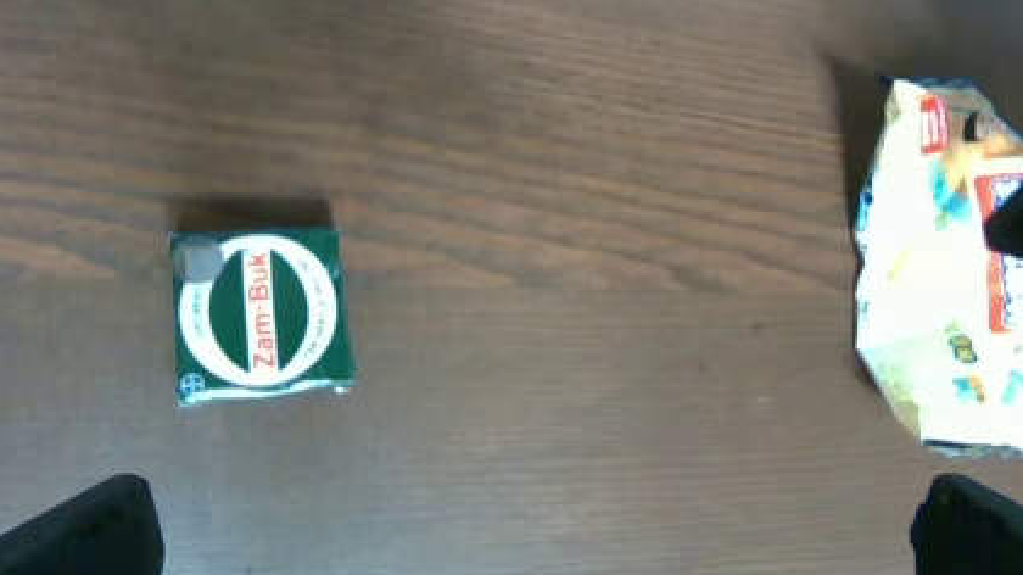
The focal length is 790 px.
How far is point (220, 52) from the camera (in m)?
0.328
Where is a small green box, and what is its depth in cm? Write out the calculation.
Position in the image: (261, 317)
Edge pixels: (176, 319), (344, 309)
Span in pixels = √((344 - 176)² + (319 - 309)²) = 168 px
Real span ≈ 6.0 cm
Distance from the camera = focal length · real span / span in pixels = 790 · 6.0 / 168 = 28.2 cm
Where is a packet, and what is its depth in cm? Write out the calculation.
Position in the image: (958, 303)
Edge pixels: (958, 81), (958, 454)
Span in pixels = 454 - 81 = 373 px
Real span ≈ 18.9 cm
Distance from the camera = focal length · real span / span in pixels = 790 · 18.9 / 373 = 40.0 cm
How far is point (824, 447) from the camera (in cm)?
39.8
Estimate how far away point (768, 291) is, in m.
0.402
